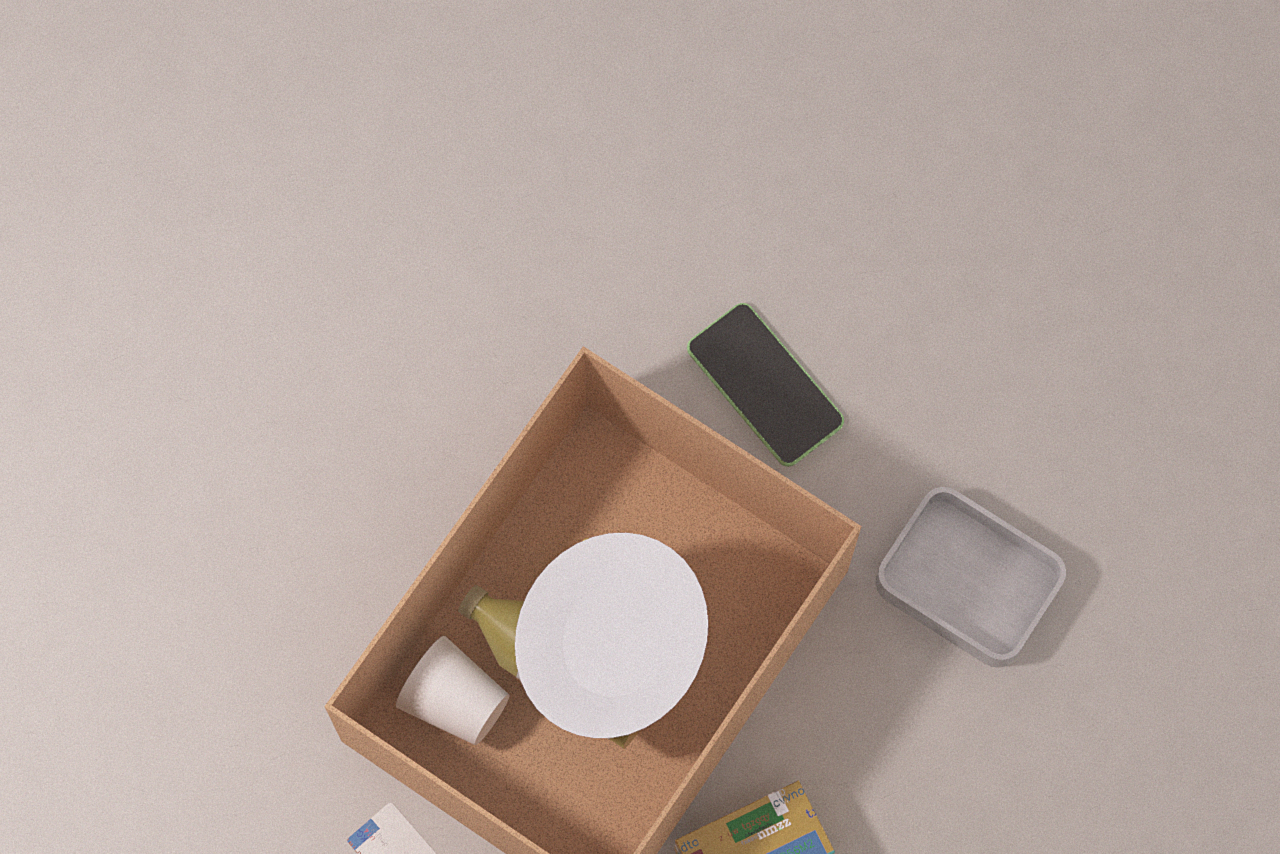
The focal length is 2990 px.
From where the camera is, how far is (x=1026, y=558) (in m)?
2.828

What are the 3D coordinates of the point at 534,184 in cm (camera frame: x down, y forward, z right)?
(-23.8, 293.4, -10.3)

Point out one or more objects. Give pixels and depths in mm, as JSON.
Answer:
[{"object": "tray", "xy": [970, 577], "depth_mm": 2822}, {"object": "phone", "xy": [765, 384], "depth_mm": 2869}]

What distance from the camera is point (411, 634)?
275.2cm

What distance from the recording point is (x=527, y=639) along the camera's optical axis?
269.6cm

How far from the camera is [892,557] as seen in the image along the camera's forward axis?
281.2 cm

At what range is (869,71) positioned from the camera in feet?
9.745

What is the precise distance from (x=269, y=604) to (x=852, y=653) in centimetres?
54.9

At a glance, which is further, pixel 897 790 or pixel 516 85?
pixel 516 85

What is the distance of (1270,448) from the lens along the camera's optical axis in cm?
286.3

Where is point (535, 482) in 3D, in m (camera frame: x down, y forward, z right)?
(0.053, 2.846, -0.099)

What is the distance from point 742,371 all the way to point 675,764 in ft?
1.263

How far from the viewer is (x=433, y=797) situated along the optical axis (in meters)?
2.710

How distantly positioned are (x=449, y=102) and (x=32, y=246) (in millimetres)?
430

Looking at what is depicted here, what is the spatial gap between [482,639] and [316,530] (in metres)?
0.191

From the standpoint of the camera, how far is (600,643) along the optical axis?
8.791 ft

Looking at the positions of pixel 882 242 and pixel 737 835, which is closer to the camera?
pixel 737 835
